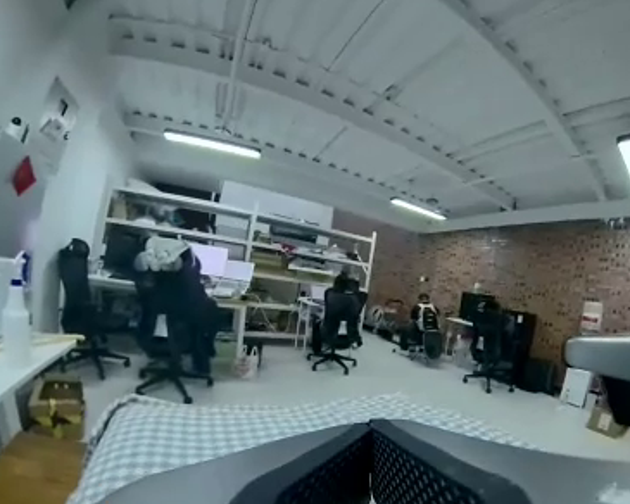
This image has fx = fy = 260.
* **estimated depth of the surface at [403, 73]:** 1.93 meters
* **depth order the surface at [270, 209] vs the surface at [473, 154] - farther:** the surface at [270, 209]
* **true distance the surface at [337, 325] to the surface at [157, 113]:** 3.59 meters
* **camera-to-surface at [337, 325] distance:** 2.86 meters
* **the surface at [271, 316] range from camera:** 3.94 meters
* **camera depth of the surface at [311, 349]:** 3.61 meters
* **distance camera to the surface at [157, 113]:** 3.13 meters
